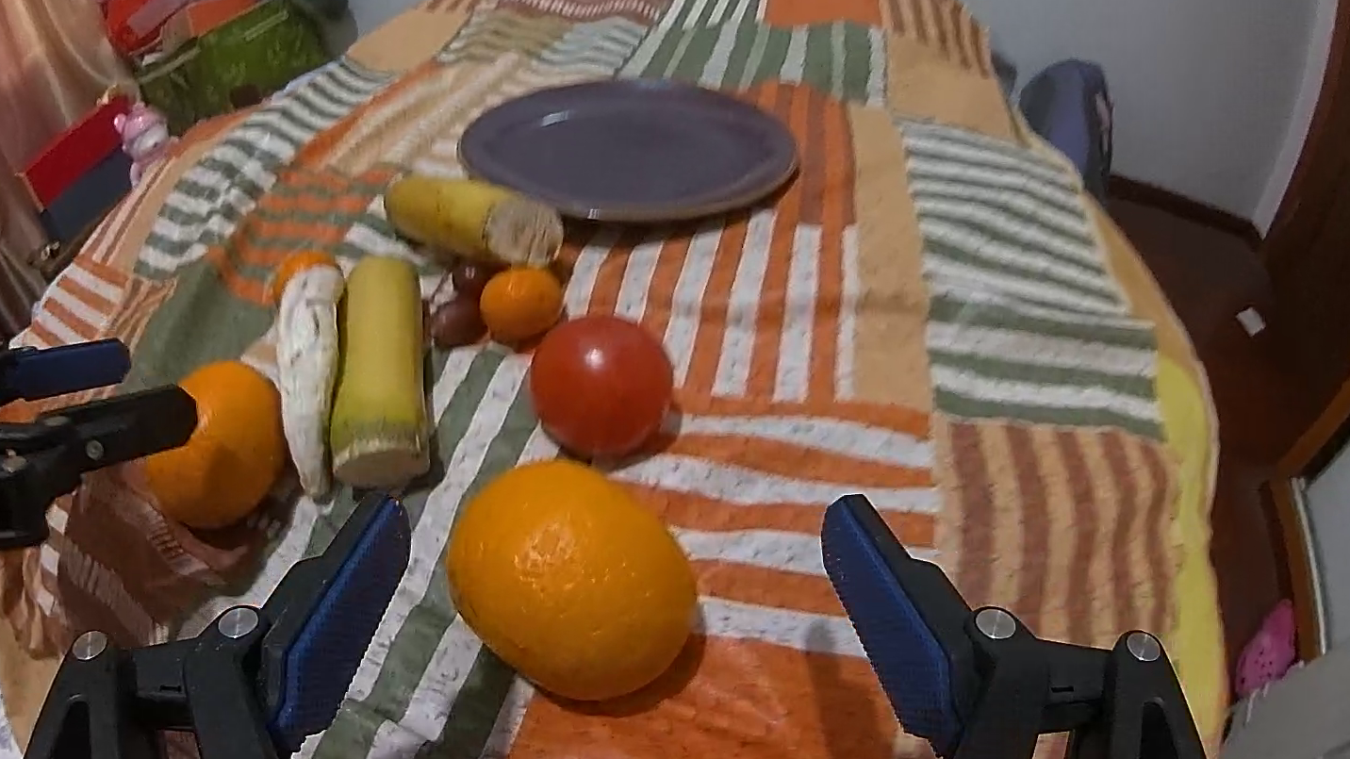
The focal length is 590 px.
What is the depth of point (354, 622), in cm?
7.6
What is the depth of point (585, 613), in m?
0.116
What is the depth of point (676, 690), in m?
0.143
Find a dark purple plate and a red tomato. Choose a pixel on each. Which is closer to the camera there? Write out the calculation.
Dark purple plate: at (605, 151), depth ≈ 33.4 cm
Red tomato: at (600, 376), depth ≈ 18.2 cm
Compare the depths: 18.2 < 33.4
Answer: red tomato
